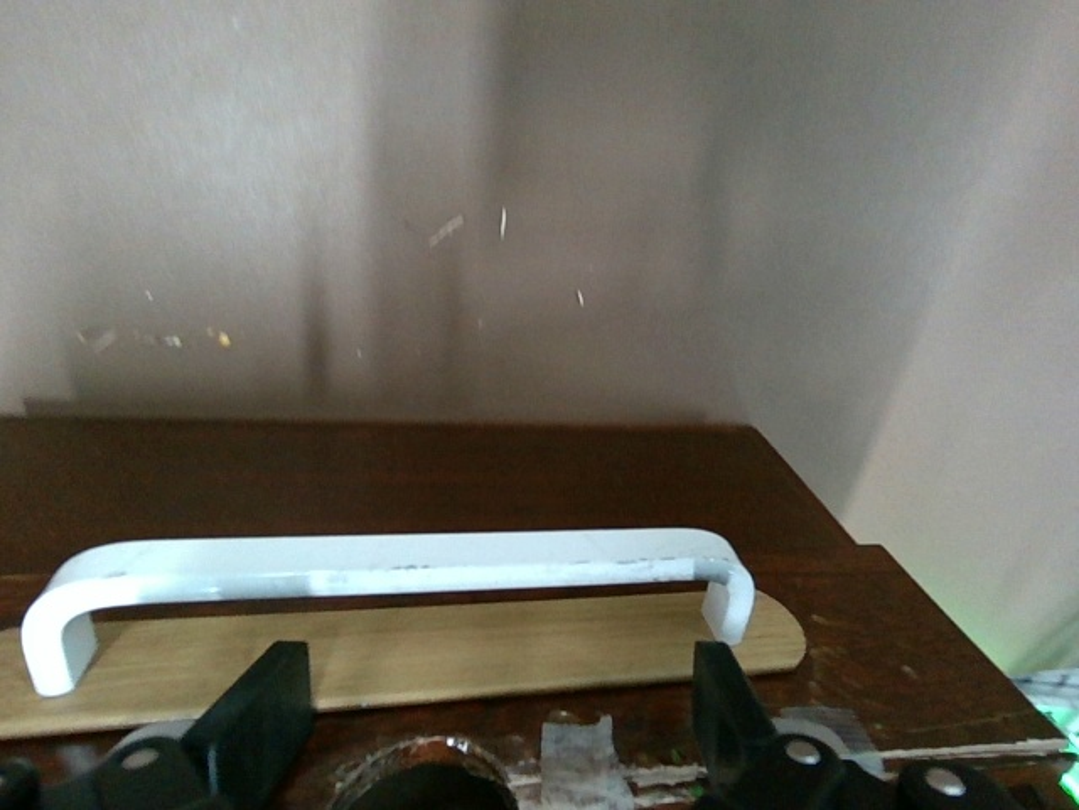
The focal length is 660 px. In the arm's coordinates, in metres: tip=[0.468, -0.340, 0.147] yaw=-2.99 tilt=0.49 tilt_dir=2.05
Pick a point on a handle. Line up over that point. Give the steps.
Handle: at (140, 572)
Spot straight below the gripper: (502, 648)
Error right in the picture ~ -0.074 m
Error up in the picture ~ 0.042 m
Picture right, in the arm's axes = (cos(yaw), sin(yaw)) = (cos(-2.99), sin(-2.99)) = (-0.989, -0.151)
Picture up, in the arm's axes = (-sin(yaw), cos(yaw)) = (0.151, -0.989)
Move = error right * picture right + error up * picture up = -0.074 * (-0.989, -0.151) + 0.042 * (0.151, -0.989) = (0.080, -0.030) m
Goal = tip + move = (0.468, -0.340) + (0.080, -0.030) = (0.548, -0.370) m
Distance to move = sqrt(0.080**2 + (-0.030)**2) = 0.085 m
Lined up already (within 0.02 m)? 0.085 >= 0.02, so no
